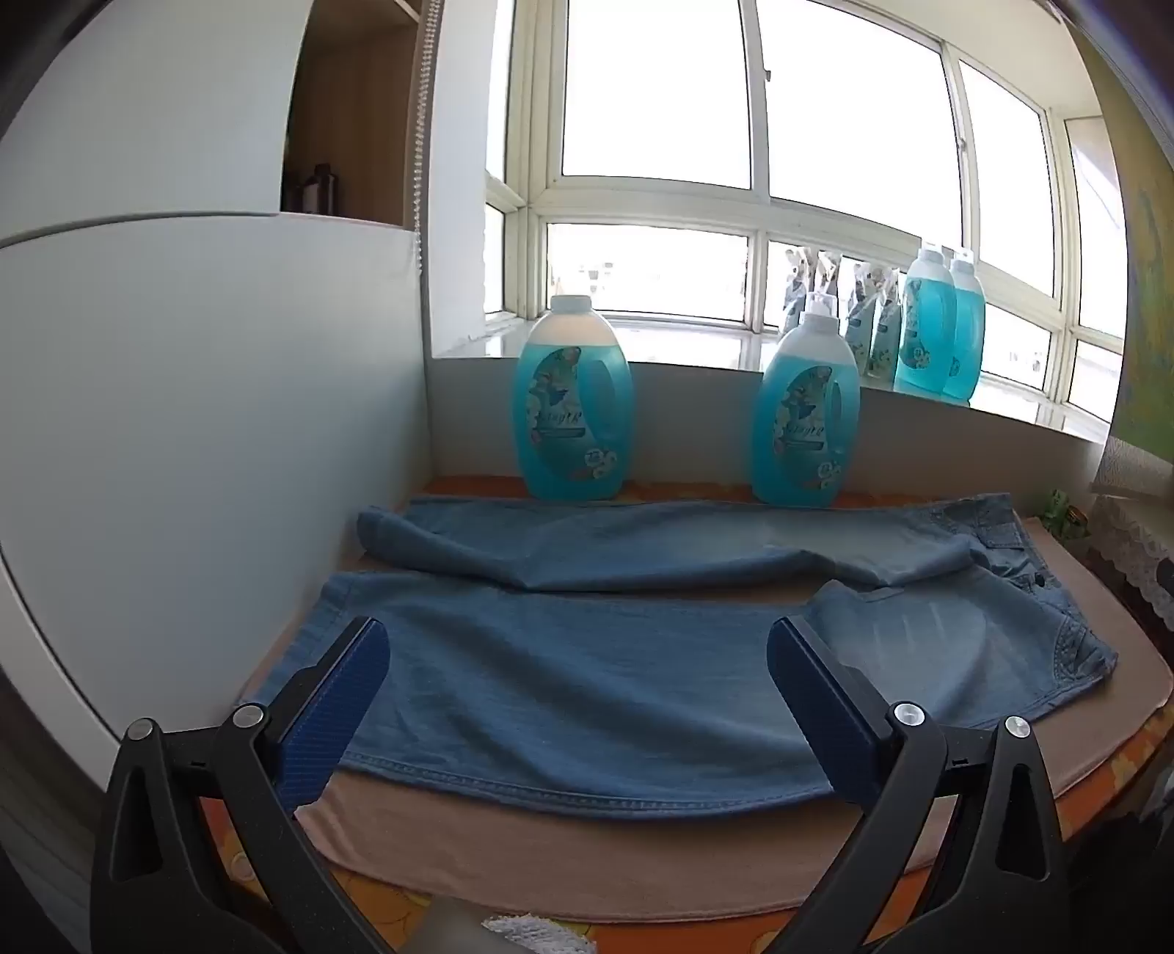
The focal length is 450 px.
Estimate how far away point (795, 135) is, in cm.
101.1
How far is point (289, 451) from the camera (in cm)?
36.7
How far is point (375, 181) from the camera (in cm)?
51.2
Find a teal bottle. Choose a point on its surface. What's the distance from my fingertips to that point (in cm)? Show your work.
Where the fingertips would meet: pixel (578, 606), depth ≈ 13.1 cm
Teal bottle: pixel (572, 379), depth ≈ 57.5 cm
Forward = object depth − fingertip depth = 57.5 − 13.1 = 44.4 cm
Right of the fingertips ≈ -0.8 cm
Down from the fingertips ≈ -17.6 cm
Straight-line distance = √(forward² + right² + down²) = √(44.4² + (-0.8)² + (-17.6)²) = 47.8 cm
